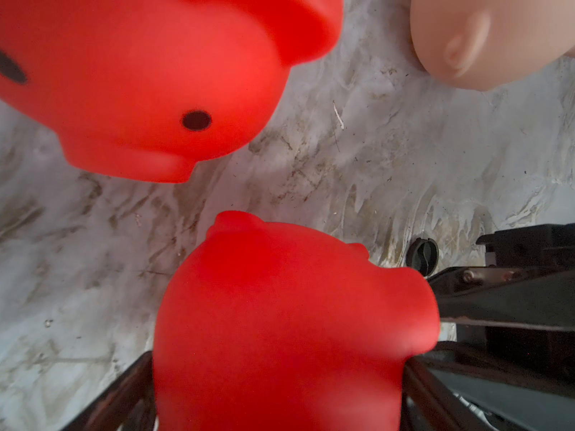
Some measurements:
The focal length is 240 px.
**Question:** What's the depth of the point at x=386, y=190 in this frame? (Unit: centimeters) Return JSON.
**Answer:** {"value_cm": 20.4}

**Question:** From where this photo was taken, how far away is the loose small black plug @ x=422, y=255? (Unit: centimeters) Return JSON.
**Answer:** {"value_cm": 22.6}

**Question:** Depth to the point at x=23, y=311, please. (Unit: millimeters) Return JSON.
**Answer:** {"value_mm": 110}

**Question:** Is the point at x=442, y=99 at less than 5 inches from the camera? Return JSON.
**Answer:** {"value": false}

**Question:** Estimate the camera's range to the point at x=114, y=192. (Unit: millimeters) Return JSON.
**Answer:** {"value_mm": 122}

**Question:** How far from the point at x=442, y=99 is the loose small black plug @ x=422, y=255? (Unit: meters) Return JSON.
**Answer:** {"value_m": 0.130}

